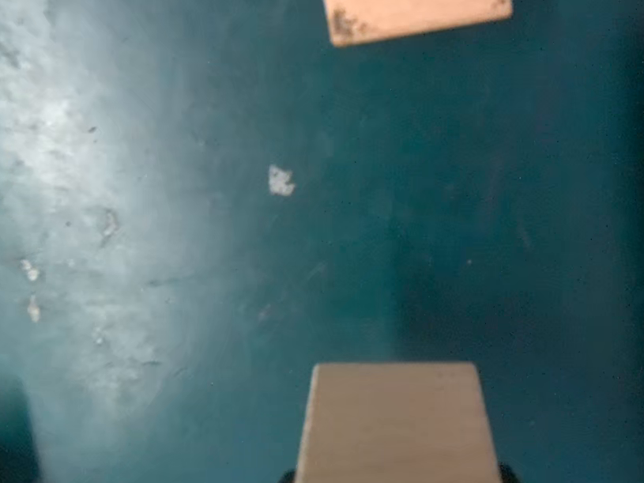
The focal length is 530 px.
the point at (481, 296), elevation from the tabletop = 0.0 cm
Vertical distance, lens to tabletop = 11.9 cm
